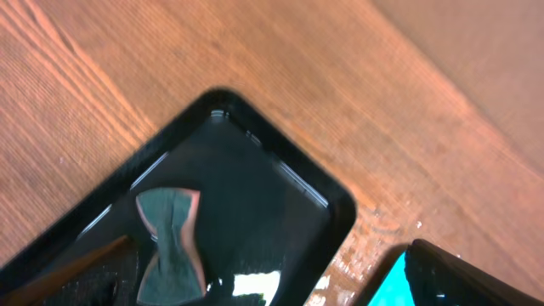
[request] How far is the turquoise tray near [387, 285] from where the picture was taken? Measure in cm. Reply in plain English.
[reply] 28.6 centimetres.
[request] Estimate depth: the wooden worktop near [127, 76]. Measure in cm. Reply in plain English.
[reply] It's 27.9 centimetres away.
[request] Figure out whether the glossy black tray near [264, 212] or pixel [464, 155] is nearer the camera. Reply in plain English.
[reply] Closer: the glossy black tray near [264, 212]
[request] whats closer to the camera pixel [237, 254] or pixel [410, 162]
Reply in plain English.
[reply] Pixel [237, 254] is in front.
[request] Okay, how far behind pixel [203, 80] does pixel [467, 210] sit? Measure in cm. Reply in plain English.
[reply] About 5.0 centimetres.
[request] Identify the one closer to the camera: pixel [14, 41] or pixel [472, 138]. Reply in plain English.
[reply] pixel [14, 41]
